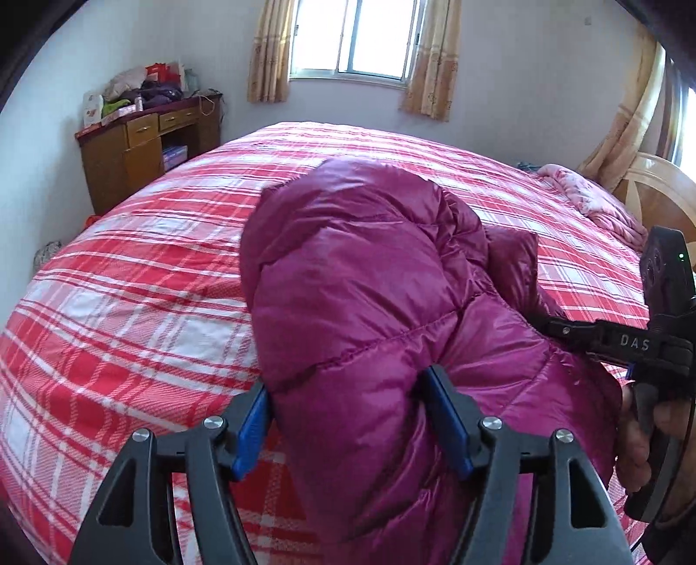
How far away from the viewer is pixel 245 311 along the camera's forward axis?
0.204 meters

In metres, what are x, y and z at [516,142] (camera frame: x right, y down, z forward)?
(1.332, -1.264, 1.580)

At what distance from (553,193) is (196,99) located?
2.194 metres

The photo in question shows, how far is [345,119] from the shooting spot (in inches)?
71.33

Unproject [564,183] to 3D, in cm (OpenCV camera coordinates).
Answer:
(109.8, -59.4, 95.3)

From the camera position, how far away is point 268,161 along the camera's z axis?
0.520 m

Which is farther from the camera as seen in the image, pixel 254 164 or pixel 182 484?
pixel 254 164

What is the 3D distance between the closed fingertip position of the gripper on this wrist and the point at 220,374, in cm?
9.2

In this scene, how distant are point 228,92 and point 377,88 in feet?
4.372

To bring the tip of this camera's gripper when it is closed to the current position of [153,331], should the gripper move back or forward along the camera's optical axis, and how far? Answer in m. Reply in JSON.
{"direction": "forward", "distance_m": 0.040}

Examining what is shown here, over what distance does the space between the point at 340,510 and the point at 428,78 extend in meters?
2.320

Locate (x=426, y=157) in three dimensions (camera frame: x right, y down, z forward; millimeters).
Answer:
(232, -432, 714)

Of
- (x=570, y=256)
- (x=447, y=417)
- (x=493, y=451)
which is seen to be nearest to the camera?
(x=493, y=451)

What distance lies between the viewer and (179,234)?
27.6 cm

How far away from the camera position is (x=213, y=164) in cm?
50.1

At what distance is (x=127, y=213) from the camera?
0.314 meters

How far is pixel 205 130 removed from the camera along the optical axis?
4.968 feet

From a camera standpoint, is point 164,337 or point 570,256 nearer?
point 164,337

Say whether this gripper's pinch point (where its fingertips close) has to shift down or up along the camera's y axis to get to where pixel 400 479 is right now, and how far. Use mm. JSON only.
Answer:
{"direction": "down", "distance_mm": 31}

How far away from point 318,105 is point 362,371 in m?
2.327

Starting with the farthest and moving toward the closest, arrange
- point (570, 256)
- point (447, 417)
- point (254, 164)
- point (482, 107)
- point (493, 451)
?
point (482, 107) > point (254, 164) > point (570, 256) > point (447, 417) > point (493, 451)

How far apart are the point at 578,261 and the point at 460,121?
6.076ft

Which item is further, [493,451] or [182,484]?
[182,484]

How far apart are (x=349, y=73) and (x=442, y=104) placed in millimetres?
793

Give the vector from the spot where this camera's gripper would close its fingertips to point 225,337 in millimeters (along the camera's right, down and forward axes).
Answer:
(-92, -6, 52)

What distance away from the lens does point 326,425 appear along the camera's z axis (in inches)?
3.54

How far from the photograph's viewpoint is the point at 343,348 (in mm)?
97
